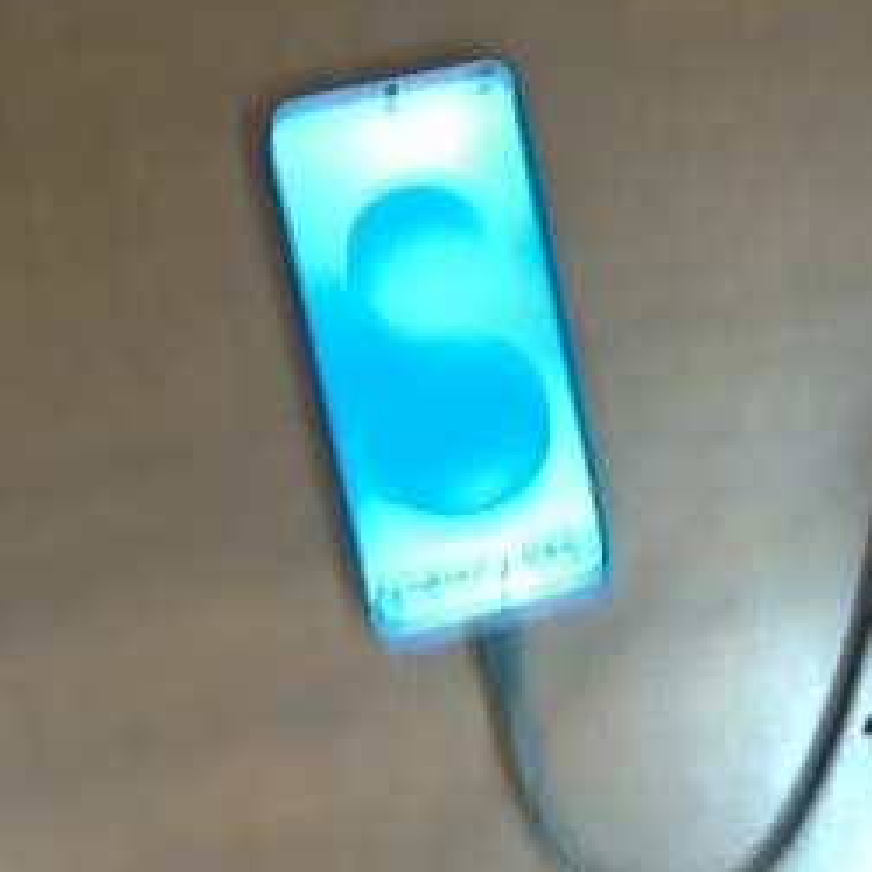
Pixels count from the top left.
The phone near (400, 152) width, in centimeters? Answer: roughly 7.2 centimeters
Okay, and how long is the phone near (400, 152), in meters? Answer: roughly 0.160 meters
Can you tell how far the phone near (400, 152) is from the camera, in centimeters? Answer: roughly 32.0 centimeters
